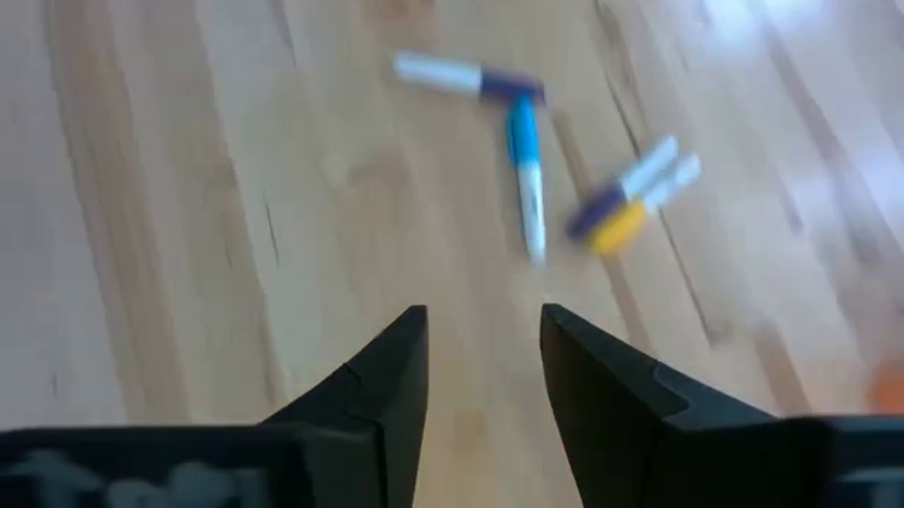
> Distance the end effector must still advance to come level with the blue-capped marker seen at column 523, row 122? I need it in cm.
17.0 centimeters
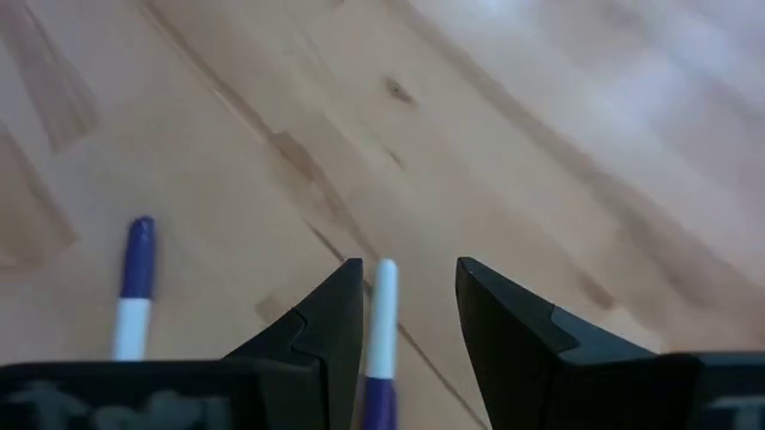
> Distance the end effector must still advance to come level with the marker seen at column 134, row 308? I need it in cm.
4.7 centimeters
